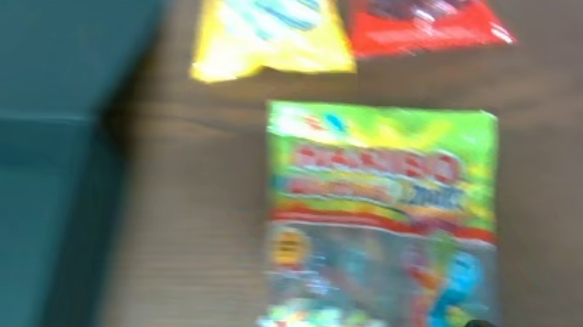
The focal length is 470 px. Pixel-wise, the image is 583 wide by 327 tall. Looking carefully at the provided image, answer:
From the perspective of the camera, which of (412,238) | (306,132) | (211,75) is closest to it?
(412,238)

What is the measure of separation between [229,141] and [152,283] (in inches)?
4.49

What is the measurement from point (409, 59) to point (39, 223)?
0.972ft

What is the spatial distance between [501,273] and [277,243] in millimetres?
140

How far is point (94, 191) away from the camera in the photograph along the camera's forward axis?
10.46 inches

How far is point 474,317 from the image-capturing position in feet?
0.928

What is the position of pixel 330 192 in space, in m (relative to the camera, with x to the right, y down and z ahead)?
(0.024, 0.019, 0.303)

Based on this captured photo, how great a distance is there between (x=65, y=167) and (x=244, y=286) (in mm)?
150

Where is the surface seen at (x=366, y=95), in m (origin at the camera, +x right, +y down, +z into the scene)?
(0.053, -0.050, 0.356)

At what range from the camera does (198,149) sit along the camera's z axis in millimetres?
335

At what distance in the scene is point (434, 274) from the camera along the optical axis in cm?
28.4

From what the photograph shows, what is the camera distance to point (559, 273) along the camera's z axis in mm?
307

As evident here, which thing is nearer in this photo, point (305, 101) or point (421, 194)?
point (421, 194)

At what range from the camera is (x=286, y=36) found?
1.138 feet

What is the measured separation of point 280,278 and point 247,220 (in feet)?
0.171

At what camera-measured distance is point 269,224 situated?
1.027 ft

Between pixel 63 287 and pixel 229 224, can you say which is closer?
pixel 63 287

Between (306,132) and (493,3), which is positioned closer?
(306,132)

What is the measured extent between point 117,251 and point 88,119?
0.099 metres

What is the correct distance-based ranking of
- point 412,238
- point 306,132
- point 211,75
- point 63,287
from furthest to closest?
point 211,75 > point 306,132 > point 412,238 > point 63,287

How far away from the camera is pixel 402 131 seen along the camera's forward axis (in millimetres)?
326

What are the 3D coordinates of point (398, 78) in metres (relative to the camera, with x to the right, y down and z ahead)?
(0.077, -0.063, 0.363)

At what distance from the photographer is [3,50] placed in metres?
0.316
